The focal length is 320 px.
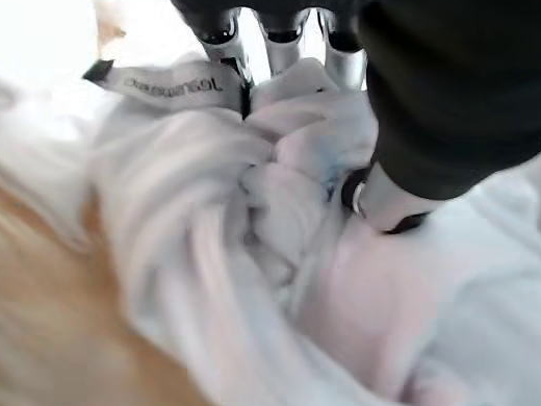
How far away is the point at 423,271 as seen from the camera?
0.113 m

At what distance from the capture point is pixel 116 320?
0.138 m

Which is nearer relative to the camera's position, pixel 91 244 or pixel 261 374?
pixel 261 374

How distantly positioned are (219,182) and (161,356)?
0.075 meters

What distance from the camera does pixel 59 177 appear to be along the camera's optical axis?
0.147m

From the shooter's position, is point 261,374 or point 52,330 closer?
point 261,374

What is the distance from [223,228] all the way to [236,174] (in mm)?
23

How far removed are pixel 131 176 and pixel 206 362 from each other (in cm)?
7.2

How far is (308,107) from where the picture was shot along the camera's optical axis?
132 millimetres

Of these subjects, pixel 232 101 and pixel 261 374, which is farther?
pixel 232 101

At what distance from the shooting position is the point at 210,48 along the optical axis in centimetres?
13.5

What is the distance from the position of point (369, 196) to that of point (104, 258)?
0.114 metres

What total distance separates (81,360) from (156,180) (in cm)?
7.5

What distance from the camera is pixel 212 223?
0.372ft

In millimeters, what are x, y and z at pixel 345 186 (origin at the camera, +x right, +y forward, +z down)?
(28, 117, -6)

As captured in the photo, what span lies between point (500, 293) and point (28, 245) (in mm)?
190

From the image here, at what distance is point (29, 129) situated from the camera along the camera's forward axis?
0.500ft

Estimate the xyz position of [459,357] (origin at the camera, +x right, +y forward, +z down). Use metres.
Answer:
(0.065, 0.108, 0.053)

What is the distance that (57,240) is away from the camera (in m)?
0.145

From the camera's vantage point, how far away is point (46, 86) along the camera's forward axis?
16.2 centimetres

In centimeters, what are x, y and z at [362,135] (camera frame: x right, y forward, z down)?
(3.6, 12.5, -2.6)
